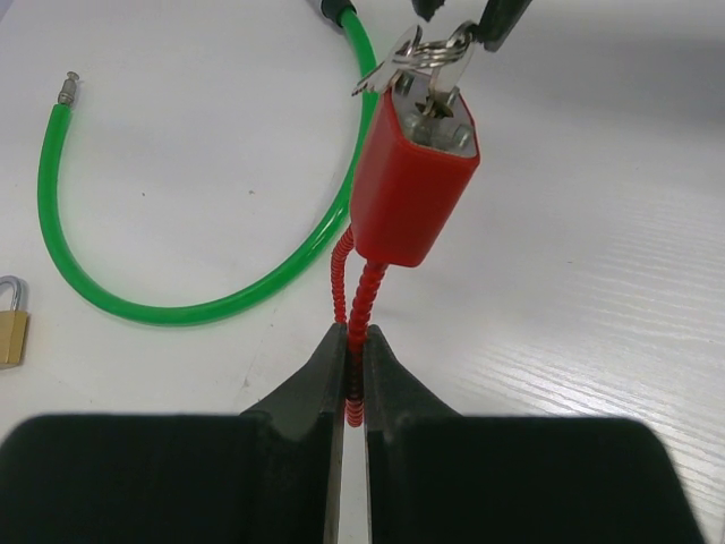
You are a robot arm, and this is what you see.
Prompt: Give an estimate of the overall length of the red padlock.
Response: Approximately 3.3 cm.

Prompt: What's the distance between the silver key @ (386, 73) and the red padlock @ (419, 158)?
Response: Approximately 2.1 cm.

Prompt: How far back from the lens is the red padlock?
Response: Approximately 7.7 cm.

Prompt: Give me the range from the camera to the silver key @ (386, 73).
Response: Approximately 8.5 cm.

